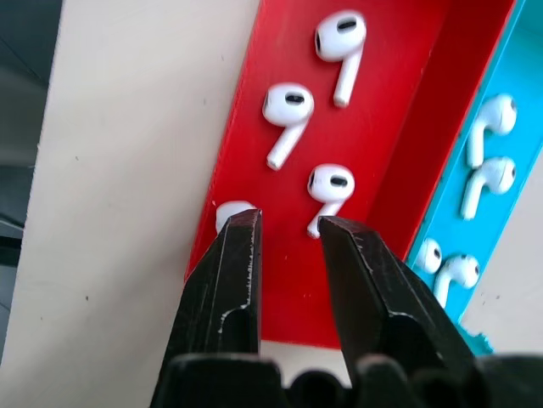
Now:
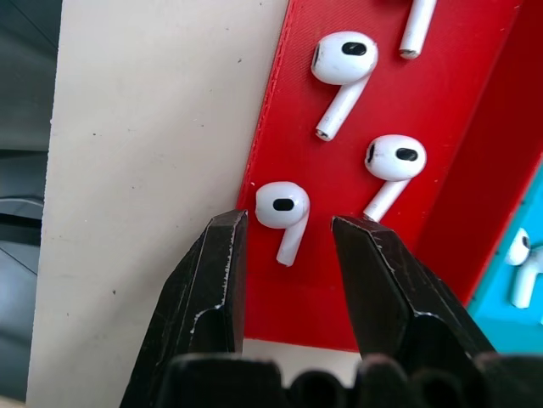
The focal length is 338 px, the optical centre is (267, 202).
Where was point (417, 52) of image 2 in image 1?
[346, 102]
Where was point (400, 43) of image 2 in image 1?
[333, 95]
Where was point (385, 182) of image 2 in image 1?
[324, 203]
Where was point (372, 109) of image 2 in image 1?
[312, 144]
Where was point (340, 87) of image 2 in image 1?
[285, 127]
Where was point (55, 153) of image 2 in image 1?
[41, 174]
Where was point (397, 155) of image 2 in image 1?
[332, 182]
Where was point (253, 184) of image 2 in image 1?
[214, 203]
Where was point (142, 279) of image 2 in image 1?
[114, 286]
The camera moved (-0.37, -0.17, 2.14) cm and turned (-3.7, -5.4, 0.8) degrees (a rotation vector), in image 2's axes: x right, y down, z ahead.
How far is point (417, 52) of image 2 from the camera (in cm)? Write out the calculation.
In image 1: (346, 102)
Lens distortion: small
With the camera's turn undone = (346, 102) rotated by (3.7, 5.4, -0.8) degrees = (381, 73)
Shift in x = 381 - 417 = -36 px
Pixels from centre = 381 - 267 = 114 px
Depth = (focal length · move right - pixels from centre · move ahead) / shift = (338 · (-0.37) - 114 · 2.14) / (-36) = (-125.06 - 243.96) / (-36) = -369.02 / (-36) = 10.3 cm
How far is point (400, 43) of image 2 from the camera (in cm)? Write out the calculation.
In image 1: (333, 95)
Lens distortion: small
With the camera's turn undone = (333, 95) rotated by (3.7, 5.4, -0.8) degrees = (367, 66)
Shift in x = 367 - 400 = -33 px
Pixels from centre = 367 - 267 = 100 px
Depth = (focal length · move right - pixels from centre · move ahead) / shift = (338 · (-0.37) - 100 · 2.14) / (-33) = (-125.06 - 214) / (-33) = -339.06 / (-33) = 10.3 cm
